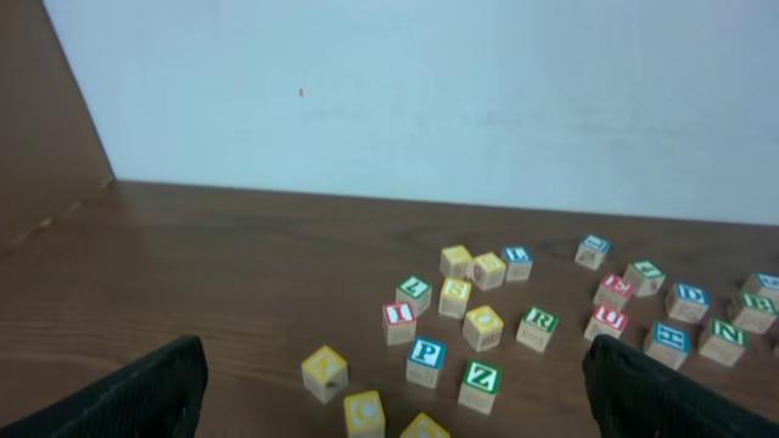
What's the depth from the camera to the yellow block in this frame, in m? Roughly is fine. ~0.35 meters
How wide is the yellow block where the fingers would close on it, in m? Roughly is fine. ~0.04 meters
